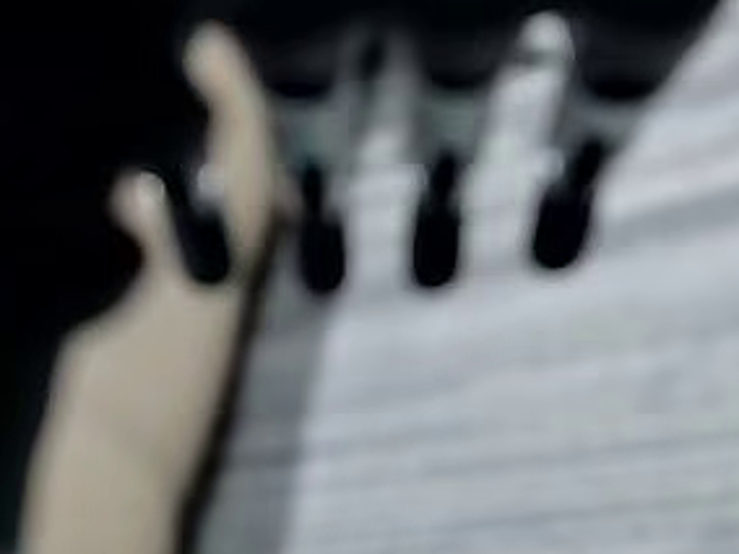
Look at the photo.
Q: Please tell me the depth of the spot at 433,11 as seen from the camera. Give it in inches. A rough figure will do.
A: Around 4 inches.
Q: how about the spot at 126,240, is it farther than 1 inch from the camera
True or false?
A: True.
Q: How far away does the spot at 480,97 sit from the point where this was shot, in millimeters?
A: Around 121 millimeters.
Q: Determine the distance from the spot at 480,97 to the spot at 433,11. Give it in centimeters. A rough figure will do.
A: Around 3 centimeters.
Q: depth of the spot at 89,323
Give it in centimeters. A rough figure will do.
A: Around 6 centimeters.
